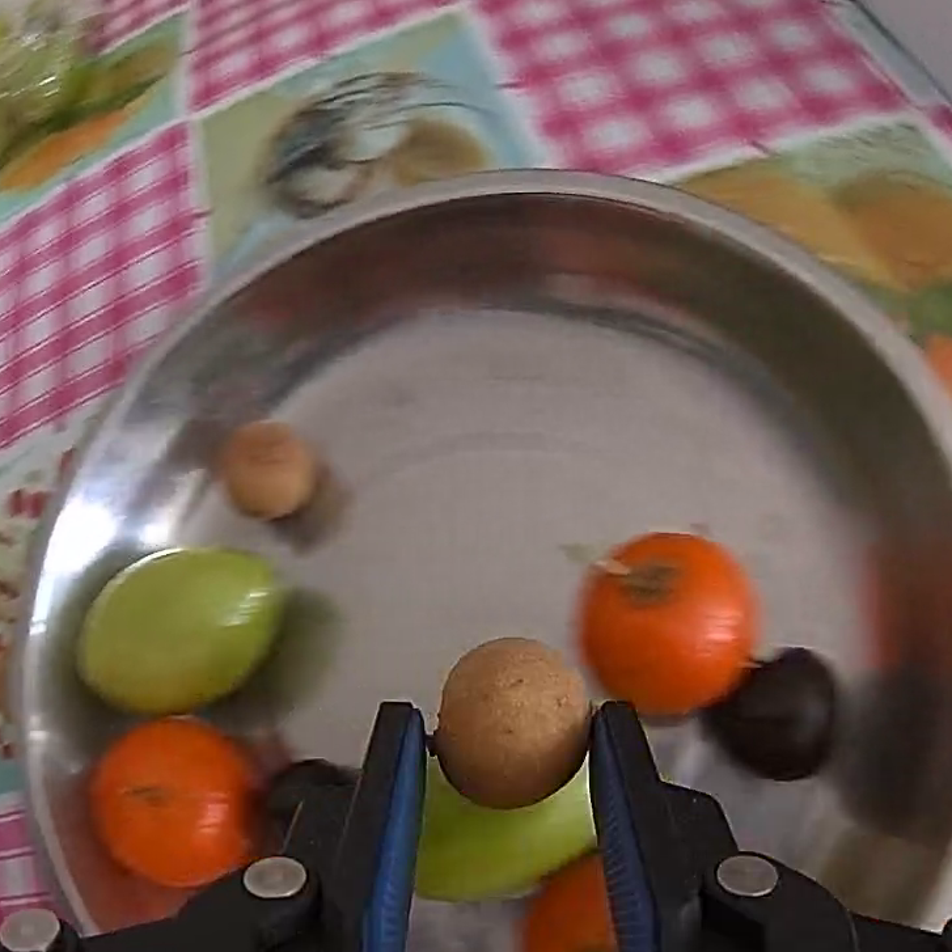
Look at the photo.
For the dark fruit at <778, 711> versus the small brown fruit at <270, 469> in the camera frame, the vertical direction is down.
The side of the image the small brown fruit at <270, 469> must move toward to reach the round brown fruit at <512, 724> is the right.
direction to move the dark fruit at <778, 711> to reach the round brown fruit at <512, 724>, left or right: left
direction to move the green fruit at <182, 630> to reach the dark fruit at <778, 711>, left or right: right
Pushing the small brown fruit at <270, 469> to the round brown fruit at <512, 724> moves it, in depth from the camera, closer
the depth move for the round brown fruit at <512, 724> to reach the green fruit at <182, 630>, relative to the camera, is farther
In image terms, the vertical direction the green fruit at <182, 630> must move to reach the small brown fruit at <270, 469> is up.
